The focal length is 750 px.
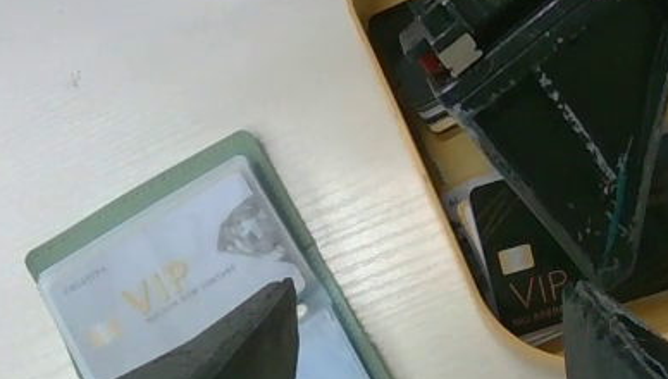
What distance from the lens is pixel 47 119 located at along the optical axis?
13.67 inches

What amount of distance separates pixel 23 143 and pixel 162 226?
8.8cm

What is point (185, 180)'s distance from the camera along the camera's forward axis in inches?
12.55

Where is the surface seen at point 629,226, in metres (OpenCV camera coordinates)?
(0.087, 0.011, 0.209)

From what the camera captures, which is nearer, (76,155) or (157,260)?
(157,260)

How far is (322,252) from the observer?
0.30 meters

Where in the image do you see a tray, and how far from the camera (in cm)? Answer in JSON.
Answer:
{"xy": [529, 343], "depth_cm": 24.6}

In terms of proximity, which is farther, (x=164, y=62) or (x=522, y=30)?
(x=164, y=62)

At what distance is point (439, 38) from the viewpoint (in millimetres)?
177

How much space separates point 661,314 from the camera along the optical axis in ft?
0.80

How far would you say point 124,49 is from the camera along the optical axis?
13.83 inches

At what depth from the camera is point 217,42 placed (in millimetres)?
342

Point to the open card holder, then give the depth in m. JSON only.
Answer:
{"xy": [174, 278], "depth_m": 0.293}

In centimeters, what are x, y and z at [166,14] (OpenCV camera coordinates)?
(-7.4, -7.9, 35.3)

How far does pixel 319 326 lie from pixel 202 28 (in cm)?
15.0

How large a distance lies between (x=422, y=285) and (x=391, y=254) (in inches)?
0.69

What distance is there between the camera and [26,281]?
1.059 ft

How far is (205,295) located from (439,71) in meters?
0.14

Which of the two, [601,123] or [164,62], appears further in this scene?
[164,62]
